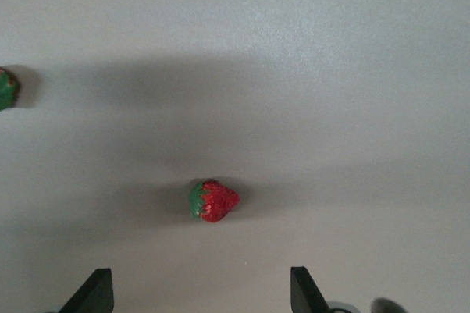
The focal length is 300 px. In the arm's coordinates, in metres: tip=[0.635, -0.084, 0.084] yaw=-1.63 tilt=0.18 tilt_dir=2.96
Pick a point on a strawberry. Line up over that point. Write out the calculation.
Strawberry: at (212, 200)
Going straight down, the gripper lands at: (208, 214)
Offset right in the image ≈ 0.002 m
Offset up in the image ≈ 0.011 m
Image right, in the arm's axes = (cos(yaw), sin(yaw)) = (cos(-1.63), sin(-1.63)) = (-0.059, -0.998)
Image up, in the arm's axes = (-sin(yaw), cos(yaw)) = (0.998, -0.059)
Move = offset right × image right + offset up × image up = 0.002 × (-0.059, -0.998) + 0.011 × (0.998, -0.059) = (0.011, -0.003) m
Target = tip + move = (0.635, -0.084) + (0.011, -0.003) = (0.646, -0.087) m
Distance to move = √(0.011² + (-0.003)²) = 0.011 m
Lined up before the move (within 0.02 m)? 0.011 < 0.02, so yes
